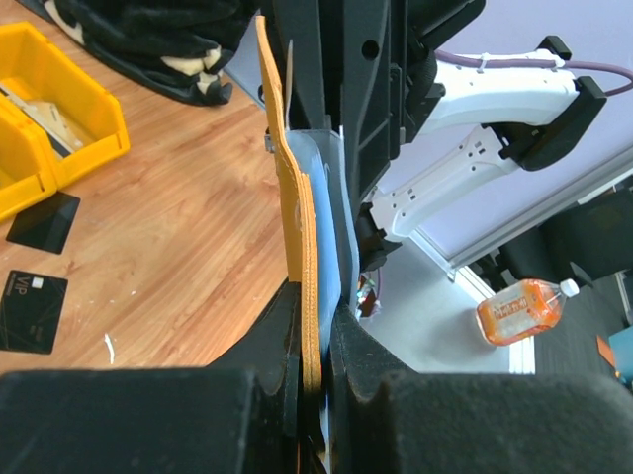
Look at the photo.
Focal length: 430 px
<question>narrower than 3 inches, the orange bottle?</question>
<answer>no</answer>
<question>How big is the orange bottle along its longest side? Tell me briefly.</question>
<answer>The real-world length of the orange bottle comes to approximately 7.9 inches.</answer>
<question>camera to the orange bottle distance pls
Tell me briefly.</question>
<answer>The orange bottle lies at roughly 33.1 inches from the camera.</answer>
